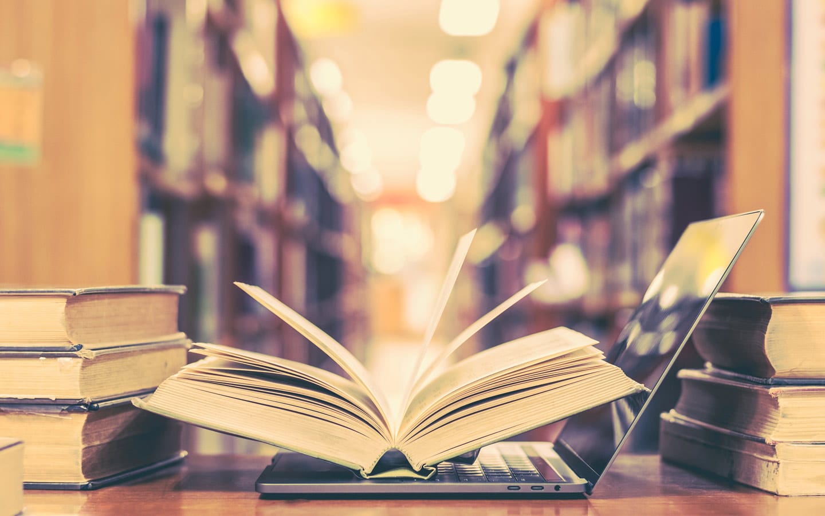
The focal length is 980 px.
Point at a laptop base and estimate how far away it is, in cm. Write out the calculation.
Pixel: (440, 486)
Opposite edges: (255, 484), (586, 481)
Span in pixels = √((586 - 255)² + (484 - 481)²) = 331 px
True span ≈ 21.1 cm
Distance = focal length × true span / span in pixels = 980 × 21.1 / 331 = 62.5 cm
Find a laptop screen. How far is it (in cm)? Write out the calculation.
Pixel: (656, 334)
Opposite edges: (575, 468), (731, 215)
Span in pixels = √((731 - 575)² + (468 - 215)²) = 297 px
True span ≈ 20.0 cm
Distance = focal length × true span / span in pixels = 980 × 20.0 / 297 = 66.0 cm
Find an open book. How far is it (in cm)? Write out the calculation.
Pixel: (364, 409)
Opposite edges: (137, 405), (640, 384)
Span in pixels = √((640 - 137)² + (405 - 384)²) = 503 px
True span ≈ 31.9 cm
Distance = focal length × true span / span in pixels = 980 × 31.9 / 503 = 62.2 cm
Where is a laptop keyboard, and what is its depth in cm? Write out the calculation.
Pixel: (501, 467)
Opposite edges: (438, 470), (549, 465)
Span in pixels = √((549 - 438)² + (470 - 465)²) = 111 px
True span ≈ 7.5 cm
Distance = focal length × true span / span in pixels = 980 × 7.5 / 111 = 66.2 cm
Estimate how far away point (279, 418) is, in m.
0.622
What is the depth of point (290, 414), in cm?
62.5
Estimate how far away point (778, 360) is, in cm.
62.1
